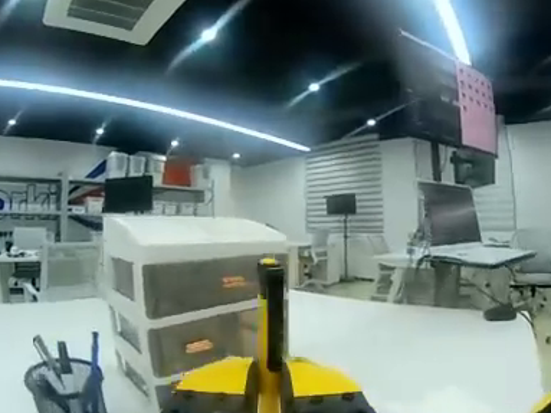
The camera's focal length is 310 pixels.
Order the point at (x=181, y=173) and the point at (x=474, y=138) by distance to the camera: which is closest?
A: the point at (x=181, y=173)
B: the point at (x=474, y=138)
B
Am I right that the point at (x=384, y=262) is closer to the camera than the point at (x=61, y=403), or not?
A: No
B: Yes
A
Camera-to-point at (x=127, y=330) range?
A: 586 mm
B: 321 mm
B
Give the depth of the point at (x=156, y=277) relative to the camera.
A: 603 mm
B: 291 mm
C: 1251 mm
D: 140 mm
B
